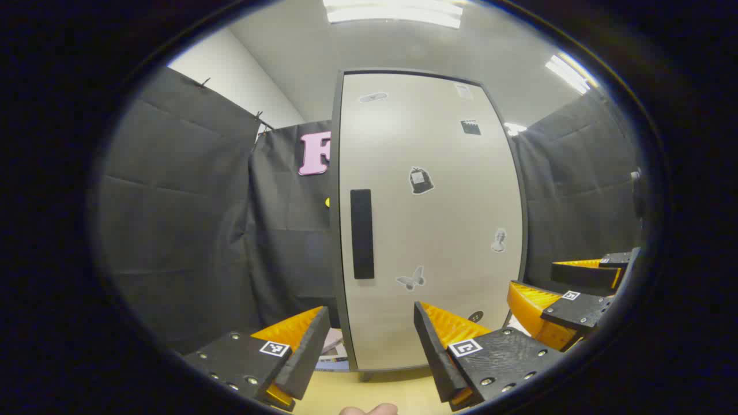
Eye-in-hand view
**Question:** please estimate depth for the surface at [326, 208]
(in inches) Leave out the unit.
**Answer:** 40

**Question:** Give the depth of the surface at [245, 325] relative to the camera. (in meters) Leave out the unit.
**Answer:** 0.65

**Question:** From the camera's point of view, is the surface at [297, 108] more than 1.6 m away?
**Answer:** Yes.

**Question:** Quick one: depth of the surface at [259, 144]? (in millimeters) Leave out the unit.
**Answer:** 1051

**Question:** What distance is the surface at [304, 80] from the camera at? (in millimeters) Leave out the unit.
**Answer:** 1776

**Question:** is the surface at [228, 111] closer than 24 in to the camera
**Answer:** No.

